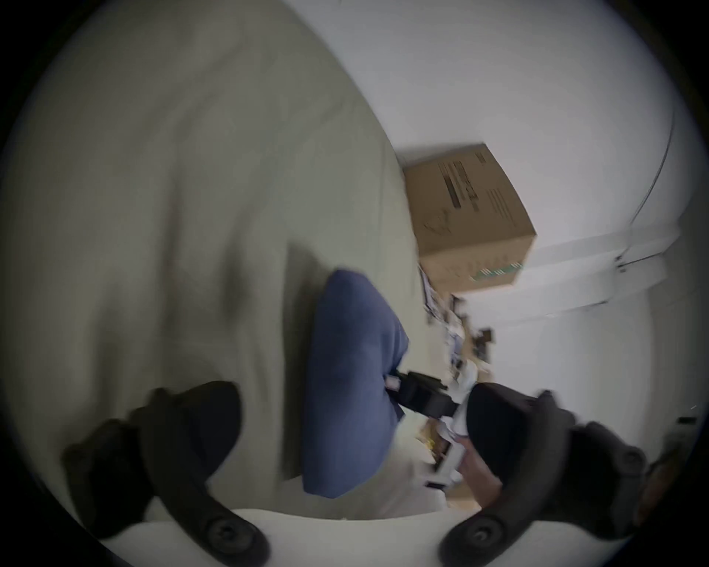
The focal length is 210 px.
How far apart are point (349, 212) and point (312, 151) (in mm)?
93

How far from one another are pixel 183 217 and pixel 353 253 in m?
0.20

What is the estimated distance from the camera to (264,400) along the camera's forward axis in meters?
0.11

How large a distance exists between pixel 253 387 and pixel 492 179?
1.07 m

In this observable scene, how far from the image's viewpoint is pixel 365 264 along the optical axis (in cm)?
29.0

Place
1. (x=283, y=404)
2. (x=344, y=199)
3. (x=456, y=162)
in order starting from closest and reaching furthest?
(x=283, y=404) → (x=344, y=199) → (x=456, y=162)

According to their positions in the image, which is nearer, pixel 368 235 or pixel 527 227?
pixel 368 235

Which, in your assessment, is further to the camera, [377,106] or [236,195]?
[377,106]

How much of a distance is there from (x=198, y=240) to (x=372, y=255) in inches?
9.99

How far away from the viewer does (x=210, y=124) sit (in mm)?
95

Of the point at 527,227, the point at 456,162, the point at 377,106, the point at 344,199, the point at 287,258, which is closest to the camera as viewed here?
the point at 287,258

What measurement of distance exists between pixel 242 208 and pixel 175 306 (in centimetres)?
7.7

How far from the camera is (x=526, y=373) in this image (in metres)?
2.15

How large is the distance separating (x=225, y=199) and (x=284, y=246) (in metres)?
0.06

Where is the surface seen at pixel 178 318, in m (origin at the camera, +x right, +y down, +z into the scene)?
(-0.083, 0.016, 0.075)

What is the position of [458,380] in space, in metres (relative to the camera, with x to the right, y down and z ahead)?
(0.153, 0.141, 0.264)

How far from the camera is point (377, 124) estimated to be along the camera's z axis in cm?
68.7

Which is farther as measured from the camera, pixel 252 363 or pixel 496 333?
pixel 496 333

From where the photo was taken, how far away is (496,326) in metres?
2.48

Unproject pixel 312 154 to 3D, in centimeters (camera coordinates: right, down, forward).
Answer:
(-4.9, -15.1, 21.1)

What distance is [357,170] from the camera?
0.34m

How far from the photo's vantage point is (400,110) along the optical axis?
0.72 meters

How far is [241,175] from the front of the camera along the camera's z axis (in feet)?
0.40
